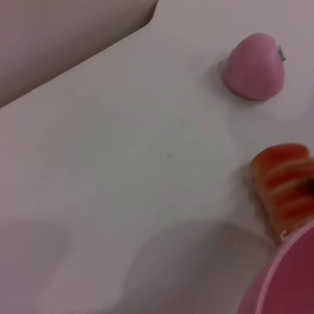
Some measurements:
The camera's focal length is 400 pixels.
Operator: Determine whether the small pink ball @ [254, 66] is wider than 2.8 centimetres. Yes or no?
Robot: Yes
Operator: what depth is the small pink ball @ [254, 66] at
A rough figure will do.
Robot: Roughly 39 centimetres.
